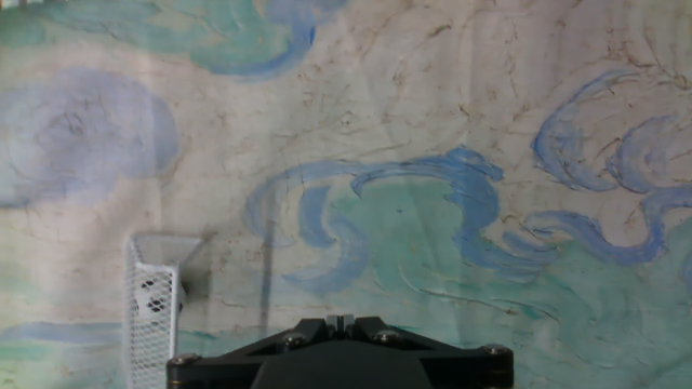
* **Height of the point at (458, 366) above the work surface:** 0.251 m.
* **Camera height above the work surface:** 0.358 m.
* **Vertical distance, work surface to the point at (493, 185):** 0.000 m.
